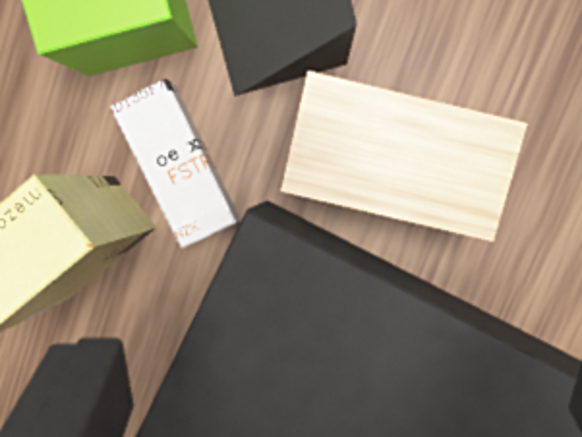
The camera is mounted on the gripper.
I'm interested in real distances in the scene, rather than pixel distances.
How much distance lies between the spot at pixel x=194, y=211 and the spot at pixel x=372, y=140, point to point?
0.073 m

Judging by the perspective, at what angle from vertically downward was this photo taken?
5°

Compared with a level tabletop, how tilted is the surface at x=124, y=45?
90°

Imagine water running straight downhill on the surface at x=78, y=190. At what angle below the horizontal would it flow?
90°

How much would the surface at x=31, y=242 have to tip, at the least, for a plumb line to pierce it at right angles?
0°

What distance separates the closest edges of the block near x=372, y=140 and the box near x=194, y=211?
0.022 m

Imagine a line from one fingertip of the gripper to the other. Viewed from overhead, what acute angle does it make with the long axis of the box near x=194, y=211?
64°

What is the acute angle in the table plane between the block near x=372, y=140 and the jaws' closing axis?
13°

